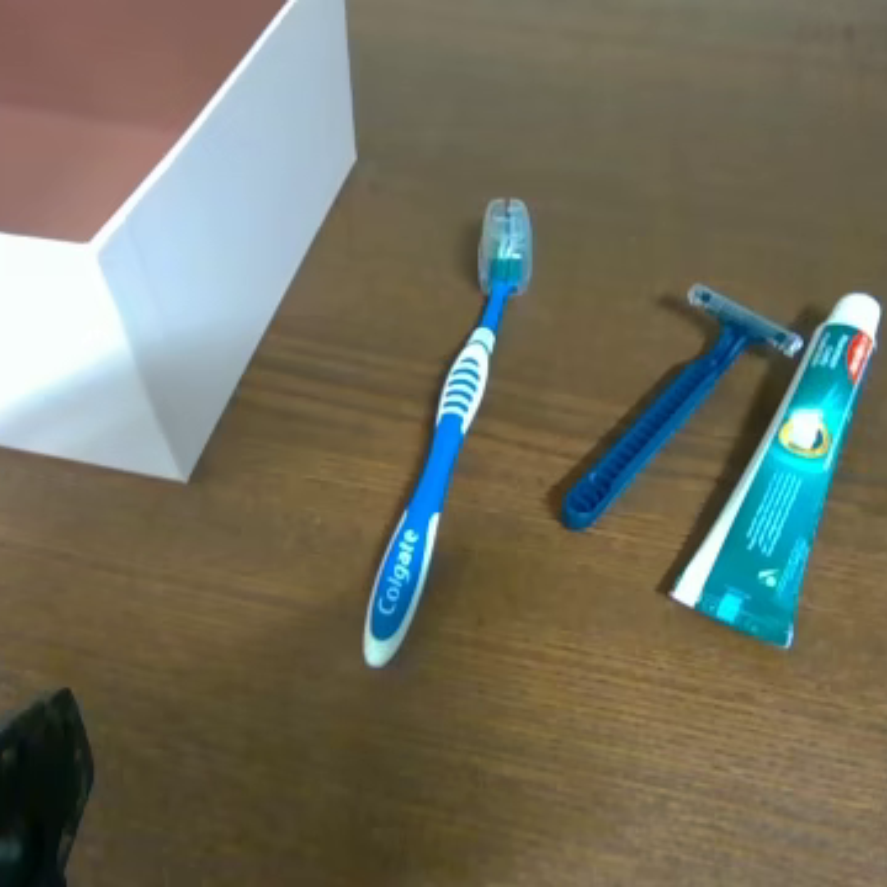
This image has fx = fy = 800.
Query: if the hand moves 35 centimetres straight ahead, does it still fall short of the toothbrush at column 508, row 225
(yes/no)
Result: No
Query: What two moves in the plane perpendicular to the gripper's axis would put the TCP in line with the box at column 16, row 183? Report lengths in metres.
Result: 0.203 metres left, then 0.029 metres up
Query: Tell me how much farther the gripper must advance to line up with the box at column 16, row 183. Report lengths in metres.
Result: Roughly 0.292 metres
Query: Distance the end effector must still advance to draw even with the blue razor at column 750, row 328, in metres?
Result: Roughly 0.209 metres
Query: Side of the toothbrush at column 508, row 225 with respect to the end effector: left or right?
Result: Right
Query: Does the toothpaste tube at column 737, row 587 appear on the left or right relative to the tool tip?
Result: Right
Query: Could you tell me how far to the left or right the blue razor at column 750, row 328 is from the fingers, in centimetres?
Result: 10.0 centimetres right
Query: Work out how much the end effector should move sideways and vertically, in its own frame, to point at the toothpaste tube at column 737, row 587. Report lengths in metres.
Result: 0.076 metres right, then 0.063 metres down
